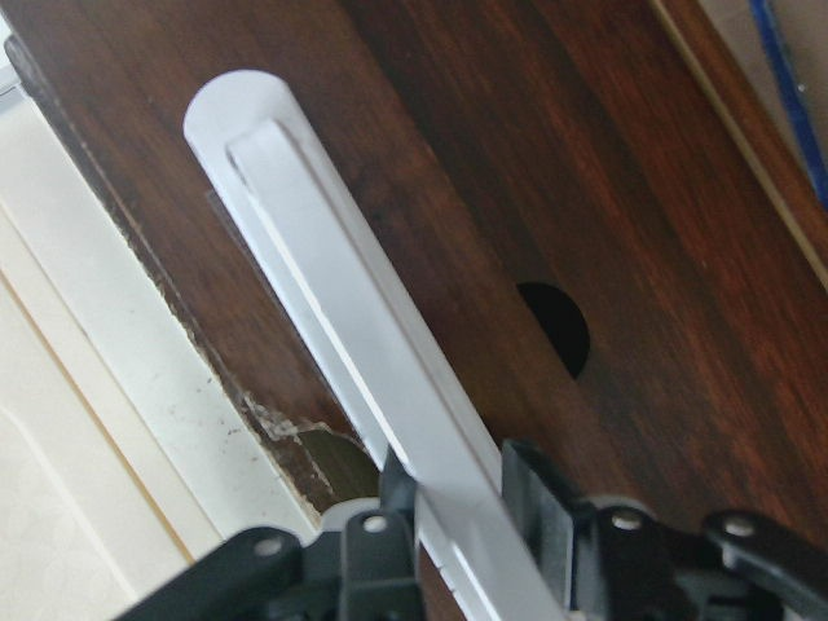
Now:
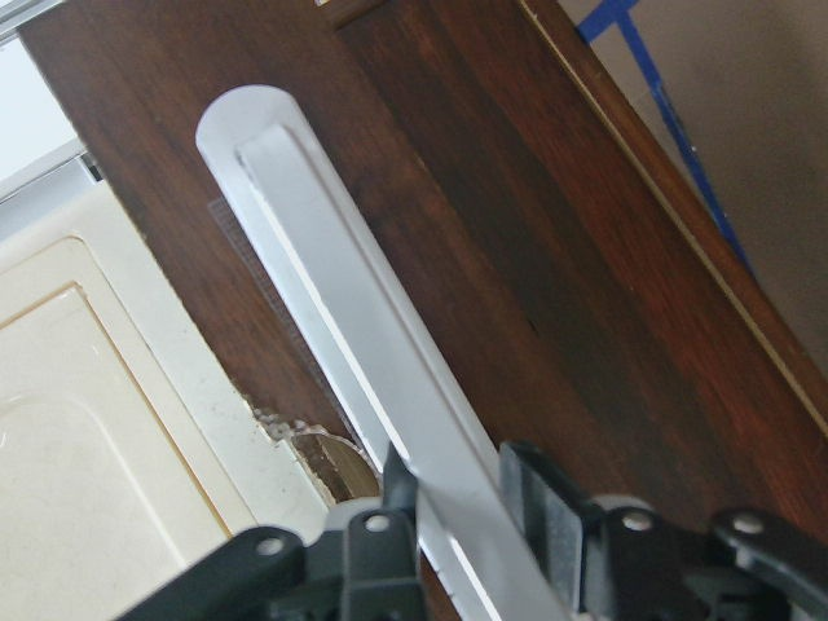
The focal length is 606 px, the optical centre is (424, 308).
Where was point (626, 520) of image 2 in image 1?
on the gripper
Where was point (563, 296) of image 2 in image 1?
[619, 274]
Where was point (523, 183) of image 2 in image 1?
[573, 125]
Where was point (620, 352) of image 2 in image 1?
[686, 345]
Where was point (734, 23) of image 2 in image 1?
out of view
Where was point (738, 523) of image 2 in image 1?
on the gripper
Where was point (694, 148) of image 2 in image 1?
[802, 87]
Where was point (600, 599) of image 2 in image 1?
on the gripper
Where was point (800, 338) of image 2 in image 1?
out of view
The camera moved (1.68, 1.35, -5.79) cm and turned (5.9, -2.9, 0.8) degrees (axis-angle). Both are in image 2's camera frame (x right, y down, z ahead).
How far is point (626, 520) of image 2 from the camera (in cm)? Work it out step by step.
Same point in image 1: it moves with the camera, so can't triangulate
Depth by eye ≈ 10.5 cm
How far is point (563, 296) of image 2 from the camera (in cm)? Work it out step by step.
Same point in image 1: (619, 274)
Lens distortion: small
With the camera's turn undone = (619, 274) rotated by (-5.9, 2.9, -0.8) degrees = (653, 333)
Disparity in x = 653 − 563 = 90 px
Pixels from centre = 653 − 424 = 229 px
Depth = (focal length × move right − pixels from centre × move ahead) ÷ disparity = (606 × 1.68 − 229 × (-5.79)) ÷ 90 = (1018.08 − (-1325.91)) ÷ 90 = 2343.99 ÷ 90 = 26.0 cm
